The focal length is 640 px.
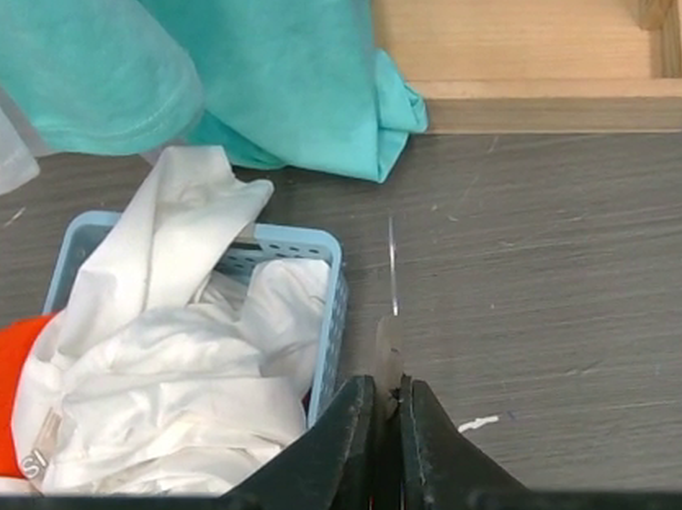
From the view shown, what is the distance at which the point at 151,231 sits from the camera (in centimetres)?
45.5

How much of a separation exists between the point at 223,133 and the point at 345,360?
197 millimetres

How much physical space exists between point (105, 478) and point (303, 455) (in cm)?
32.3

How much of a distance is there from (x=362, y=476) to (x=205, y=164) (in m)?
0.39

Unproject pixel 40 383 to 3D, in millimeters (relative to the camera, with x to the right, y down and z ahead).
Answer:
(-193, 83, 422)

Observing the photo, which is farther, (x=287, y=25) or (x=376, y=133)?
(x=376, y=133)

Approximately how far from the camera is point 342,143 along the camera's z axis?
495 mm

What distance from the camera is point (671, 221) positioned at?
1.608 feet

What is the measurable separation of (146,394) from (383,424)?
28.6 cm

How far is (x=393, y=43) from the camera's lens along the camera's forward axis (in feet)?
1.93

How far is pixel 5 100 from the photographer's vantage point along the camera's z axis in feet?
1.01

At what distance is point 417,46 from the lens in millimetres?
583

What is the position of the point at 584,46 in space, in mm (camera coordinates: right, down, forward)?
(210, -179, 552)

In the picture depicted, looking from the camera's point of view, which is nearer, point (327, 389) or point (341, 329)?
point (327, 389)

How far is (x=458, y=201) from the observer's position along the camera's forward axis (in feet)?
1.74

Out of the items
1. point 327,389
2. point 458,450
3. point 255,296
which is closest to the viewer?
point 458,450

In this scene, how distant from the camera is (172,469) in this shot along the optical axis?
0.37 m
